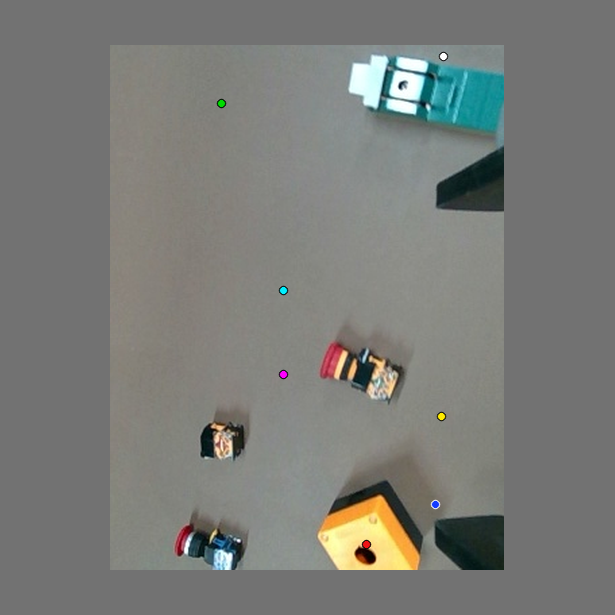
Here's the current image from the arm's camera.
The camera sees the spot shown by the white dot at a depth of 455 mm.
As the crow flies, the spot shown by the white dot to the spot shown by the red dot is 454 mm.
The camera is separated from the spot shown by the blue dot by 547 mm.
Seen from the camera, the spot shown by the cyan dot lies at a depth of 548 mm.
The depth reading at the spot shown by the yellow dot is 525 mm.
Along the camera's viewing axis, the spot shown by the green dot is 526 mm out.
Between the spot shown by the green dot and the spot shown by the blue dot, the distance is 466 mm.
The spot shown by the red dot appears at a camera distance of 511 mm.
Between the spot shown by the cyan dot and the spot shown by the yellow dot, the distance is 204 mm.
